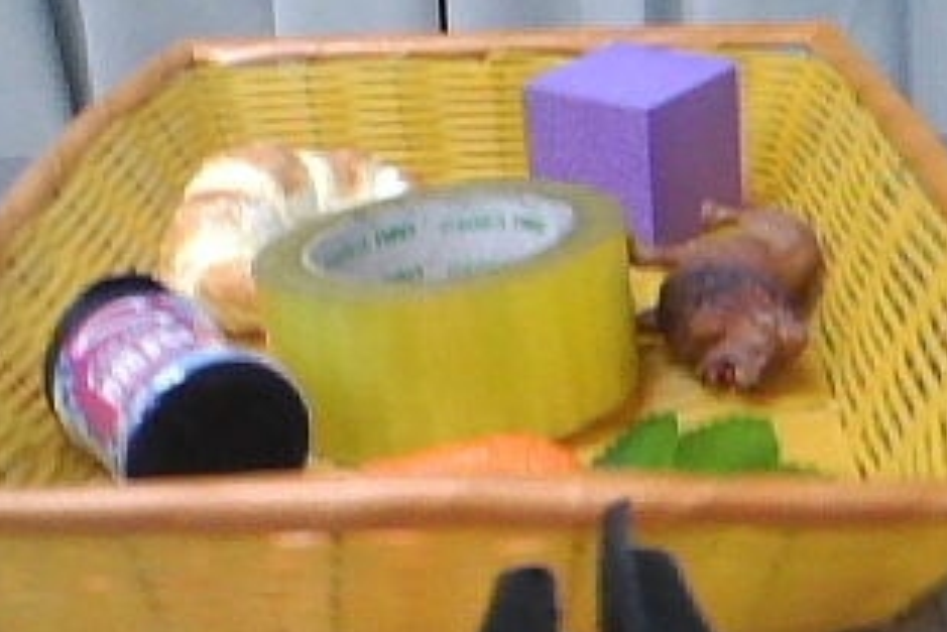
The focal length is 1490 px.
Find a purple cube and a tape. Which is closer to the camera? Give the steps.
Purple cube: pixel (636, 122), depth ≈ 52.8 cm
Tape: pixel (461, 309), depth ≈ 39.2 cm
Comparison: 39.2 < 52.8
Answer: tape
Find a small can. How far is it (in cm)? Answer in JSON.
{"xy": [143, 379], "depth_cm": 36.1}
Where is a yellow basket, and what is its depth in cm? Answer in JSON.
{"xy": [43, 591], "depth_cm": 28.5}
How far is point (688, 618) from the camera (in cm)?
10.1
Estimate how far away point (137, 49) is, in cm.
77.7
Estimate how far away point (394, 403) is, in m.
0.40
